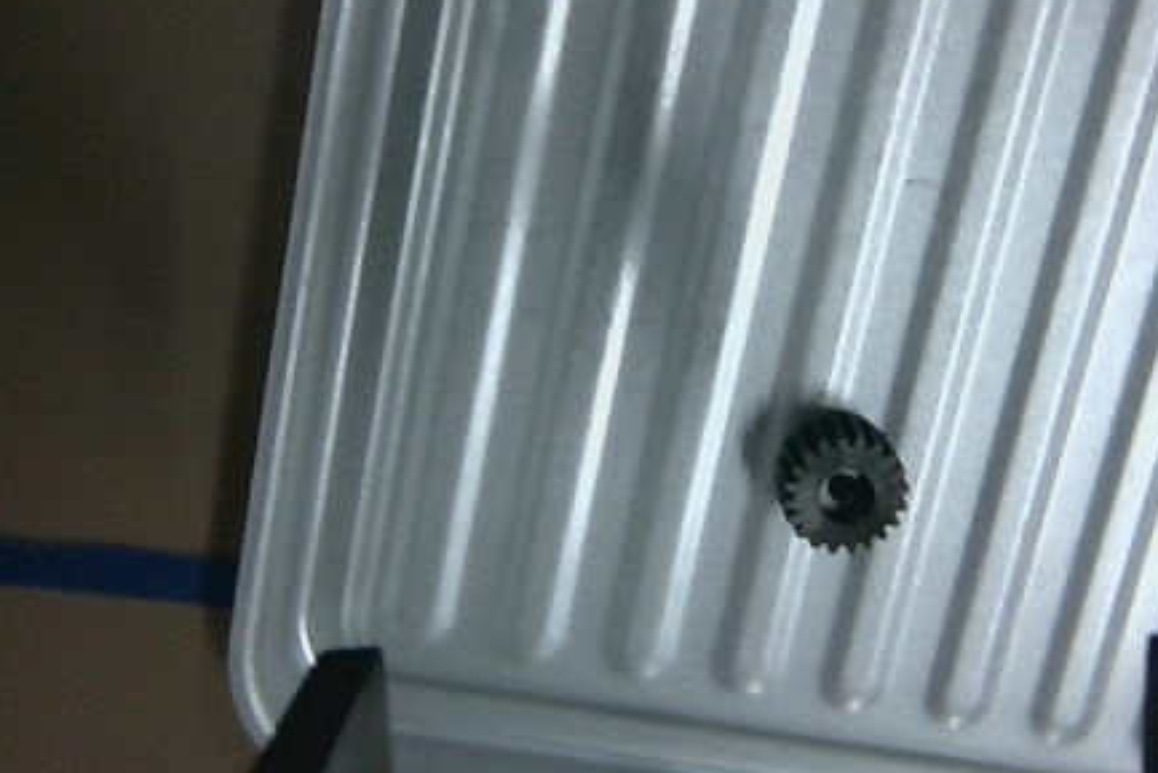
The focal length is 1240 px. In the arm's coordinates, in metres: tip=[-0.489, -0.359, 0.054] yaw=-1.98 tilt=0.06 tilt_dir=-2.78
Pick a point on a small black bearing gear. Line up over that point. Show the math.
Small black bearing gear: pixel (841, 474)
Going straight down, the gripper lands at: (718, 495)
Gap right in the image ≈ 0.020 m
Gap up in the image ≈ 0.007 m
Image right, in the arm's axes = (cos(yaw), sin(yaw)) = (cos(-1.98), sin(-1.98)) = (-0.398, -0.917)
Image up, in the arm's axes = (-sin(yaw), cos(yaw)) = (0.917, -0.398)
Move = gap right × image right + gap up × image up = 0.020 × (-0.398, -0.917) + 0.007 × (0.917, -0.398) = (-0.002, -0.021) m
Target = tip + move = (-0.489, -0.359) + (-0.002, -0.021) = (-0.491, -0.380) m
Distance to move = √((-0.002)² + (-0.021)²) = 0.021 m
Lined up before moving (within 0.02 m)? 0.021 ≥ 0.02, so no
